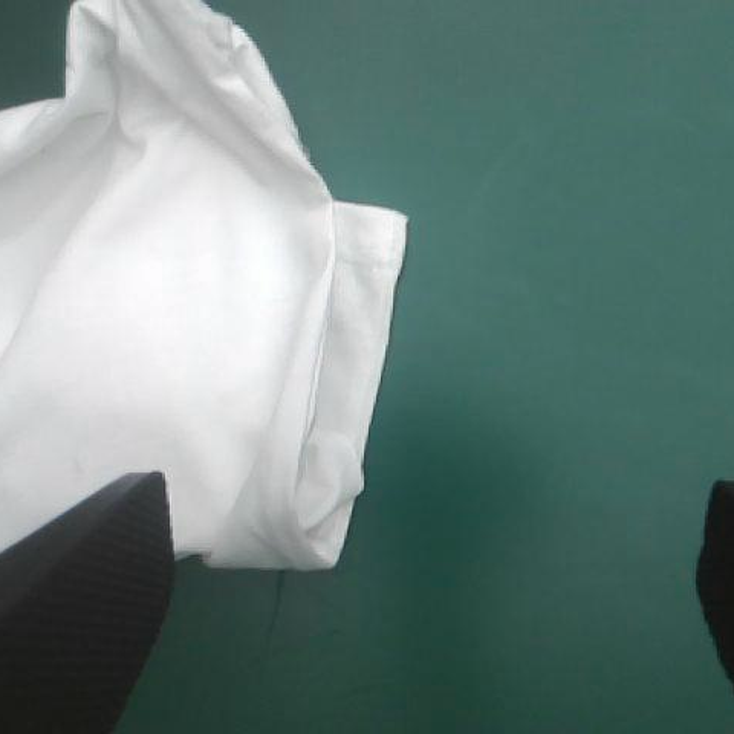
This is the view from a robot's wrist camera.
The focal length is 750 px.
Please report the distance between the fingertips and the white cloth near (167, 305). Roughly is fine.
The fingertips are 18 cm from the white cloth near (167, 305).
